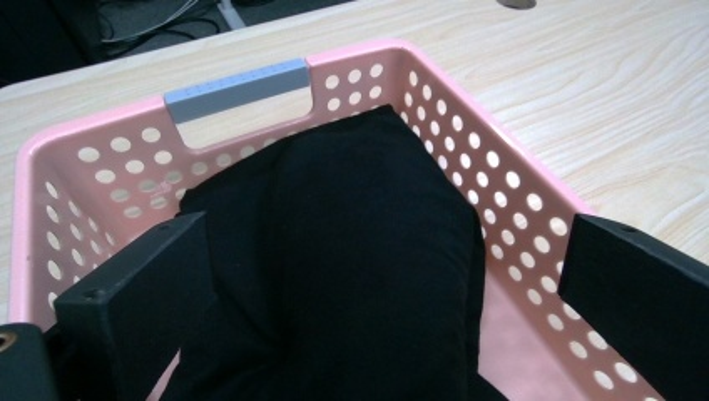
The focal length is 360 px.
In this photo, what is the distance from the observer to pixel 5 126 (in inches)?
11.73

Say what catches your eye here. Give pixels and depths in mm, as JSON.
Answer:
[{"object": "basket", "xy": [520, 219], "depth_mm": 181}, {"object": "black cloth", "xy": [351, 269], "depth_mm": 156}, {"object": "grey handle", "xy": [238, 87], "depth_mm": 199}]

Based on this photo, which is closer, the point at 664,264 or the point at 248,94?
the point at 664,264

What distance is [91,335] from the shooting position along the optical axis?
0.06 meters

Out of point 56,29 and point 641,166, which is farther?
point 56,29

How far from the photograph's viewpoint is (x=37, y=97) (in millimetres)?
318

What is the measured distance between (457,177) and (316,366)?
5.35 inches

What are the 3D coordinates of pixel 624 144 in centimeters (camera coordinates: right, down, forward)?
(22.1, -4.6, 29.4)

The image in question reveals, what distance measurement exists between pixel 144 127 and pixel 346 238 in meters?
0.12

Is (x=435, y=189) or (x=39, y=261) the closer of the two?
(x=39, y=261)

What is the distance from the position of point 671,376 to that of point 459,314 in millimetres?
86

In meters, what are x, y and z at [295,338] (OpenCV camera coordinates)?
(-0.025, 0.058, 0.153)

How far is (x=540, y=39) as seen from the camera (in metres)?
0.39

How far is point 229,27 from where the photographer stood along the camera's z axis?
67.31 inches

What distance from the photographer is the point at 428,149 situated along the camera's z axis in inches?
9.15

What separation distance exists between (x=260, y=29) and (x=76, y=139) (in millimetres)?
264

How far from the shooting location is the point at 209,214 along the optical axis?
0.21 m

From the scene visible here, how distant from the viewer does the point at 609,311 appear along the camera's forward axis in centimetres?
8.1
